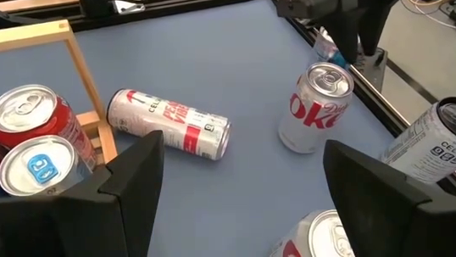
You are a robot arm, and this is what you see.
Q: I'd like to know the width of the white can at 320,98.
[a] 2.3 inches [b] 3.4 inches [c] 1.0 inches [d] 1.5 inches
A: a
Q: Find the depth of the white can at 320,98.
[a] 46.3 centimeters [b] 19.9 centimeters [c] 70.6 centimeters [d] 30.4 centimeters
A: d
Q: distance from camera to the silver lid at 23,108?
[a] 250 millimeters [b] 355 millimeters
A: a
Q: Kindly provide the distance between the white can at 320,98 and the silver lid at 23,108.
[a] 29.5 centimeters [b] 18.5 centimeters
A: a
